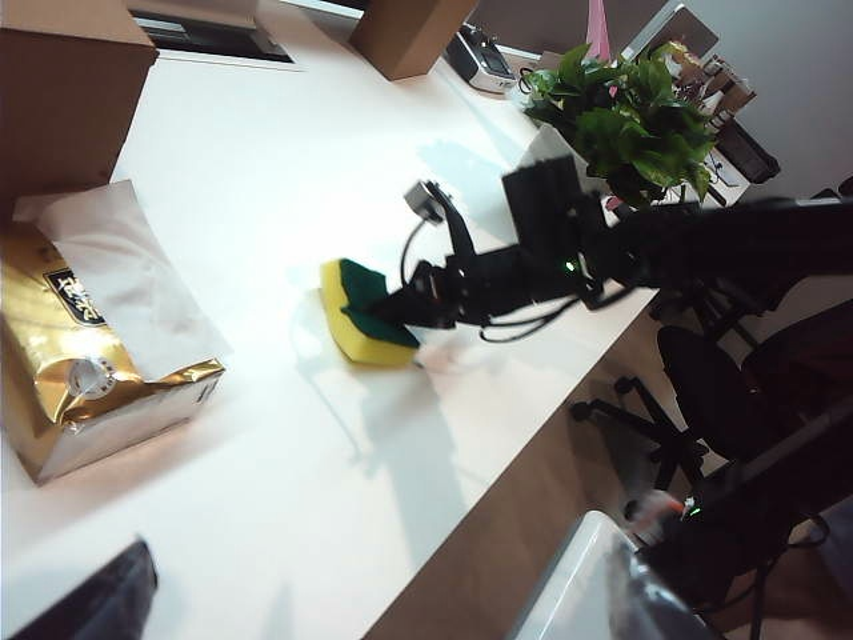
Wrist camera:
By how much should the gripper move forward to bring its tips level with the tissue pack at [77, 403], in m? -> 0.178 m
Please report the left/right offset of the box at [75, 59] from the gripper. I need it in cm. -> 17.1 cm to the left
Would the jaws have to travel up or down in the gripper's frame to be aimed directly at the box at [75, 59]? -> up
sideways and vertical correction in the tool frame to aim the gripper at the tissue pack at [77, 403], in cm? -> 17.1 cm to the left, 10.2 cm down
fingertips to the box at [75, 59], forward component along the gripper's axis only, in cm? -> 25.6 cm
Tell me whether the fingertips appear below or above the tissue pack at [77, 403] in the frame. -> below
